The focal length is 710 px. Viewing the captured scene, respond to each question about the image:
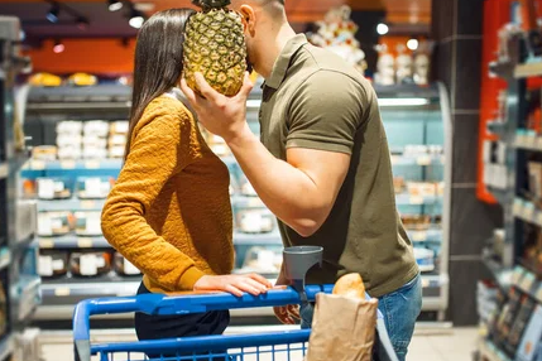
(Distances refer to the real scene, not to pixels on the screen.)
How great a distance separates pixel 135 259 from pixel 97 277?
12.3 ft

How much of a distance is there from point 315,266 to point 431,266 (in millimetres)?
3718

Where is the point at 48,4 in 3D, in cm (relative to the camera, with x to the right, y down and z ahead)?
(-356, -282, 1128)

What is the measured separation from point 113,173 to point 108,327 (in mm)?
1093

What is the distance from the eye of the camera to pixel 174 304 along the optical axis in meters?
1.27

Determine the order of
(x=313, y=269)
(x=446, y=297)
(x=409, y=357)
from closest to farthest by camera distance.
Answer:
(x=313, y=269), (x=409, y=357), (x=446, y=297)

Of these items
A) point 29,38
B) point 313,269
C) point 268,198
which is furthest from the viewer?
point 29,38

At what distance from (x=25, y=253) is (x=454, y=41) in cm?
318

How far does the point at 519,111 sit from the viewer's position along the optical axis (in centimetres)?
313

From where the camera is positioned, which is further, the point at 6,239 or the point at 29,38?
the point at 29,38

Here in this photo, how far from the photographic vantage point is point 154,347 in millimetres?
1204

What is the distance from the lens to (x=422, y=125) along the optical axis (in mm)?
5230

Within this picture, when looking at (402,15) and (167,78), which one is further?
(402,15)

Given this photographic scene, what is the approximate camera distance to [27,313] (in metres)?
3.38

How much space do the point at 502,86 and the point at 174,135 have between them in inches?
144

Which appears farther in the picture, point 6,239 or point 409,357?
point 409,357

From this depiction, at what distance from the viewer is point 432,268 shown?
5151mm

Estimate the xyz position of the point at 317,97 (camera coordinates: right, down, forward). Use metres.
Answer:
(0.09, -0.16, 1.39)

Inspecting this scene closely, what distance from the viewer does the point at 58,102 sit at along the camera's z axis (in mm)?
4833

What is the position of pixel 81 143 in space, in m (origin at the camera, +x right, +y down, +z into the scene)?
(-1.34, -0.26, 4.97)

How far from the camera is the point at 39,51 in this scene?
584 inches

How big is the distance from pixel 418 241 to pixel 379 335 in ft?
13.6

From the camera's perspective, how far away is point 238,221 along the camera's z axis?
5.11 meters
